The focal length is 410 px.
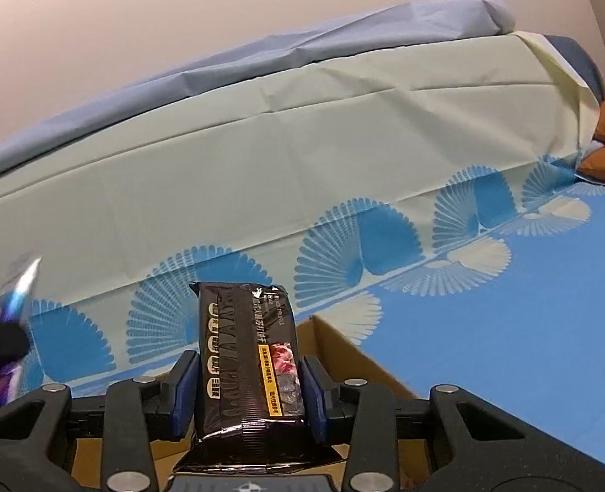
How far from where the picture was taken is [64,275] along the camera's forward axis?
0.599m

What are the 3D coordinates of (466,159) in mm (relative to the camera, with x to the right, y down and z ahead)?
(357, -186, 829)

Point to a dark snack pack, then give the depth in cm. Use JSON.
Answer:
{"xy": [250, 354], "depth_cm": 12.9}

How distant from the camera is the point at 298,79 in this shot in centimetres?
74.2

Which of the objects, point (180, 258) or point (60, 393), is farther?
point (180, 258)

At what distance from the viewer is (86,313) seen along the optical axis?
1.992 feet

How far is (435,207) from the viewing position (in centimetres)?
80.5

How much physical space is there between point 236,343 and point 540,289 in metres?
0.585

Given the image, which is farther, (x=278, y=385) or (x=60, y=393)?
(x=278, y=385)

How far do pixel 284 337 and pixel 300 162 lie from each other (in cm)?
61.6

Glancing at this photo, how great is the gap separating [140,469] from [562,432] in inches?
15.93

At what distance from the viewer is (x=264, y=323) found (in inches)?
5.68

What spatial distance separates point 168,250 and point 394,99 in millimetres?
527

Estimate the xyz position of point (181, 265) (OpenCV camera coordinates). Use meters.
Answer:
(-0.199, 0.032, 0.661)

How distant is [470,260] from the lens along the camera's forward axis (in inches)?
28.85

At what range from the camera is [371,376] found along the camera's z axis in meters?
0.299

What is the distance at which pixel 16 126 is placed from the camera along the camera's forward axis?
2.232 feet

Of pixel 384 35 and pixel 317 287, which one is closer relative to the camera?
pixel 317 287
